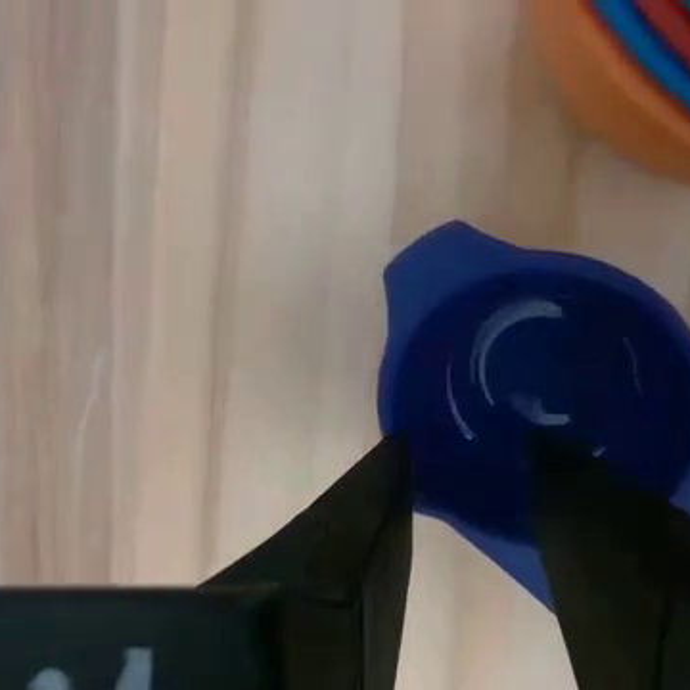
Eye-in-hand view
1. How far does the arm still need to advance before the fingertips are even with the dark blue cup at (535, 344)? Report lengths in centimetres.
1.5 centimetres.
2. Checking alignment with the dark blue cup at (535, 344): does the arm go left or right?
Right.
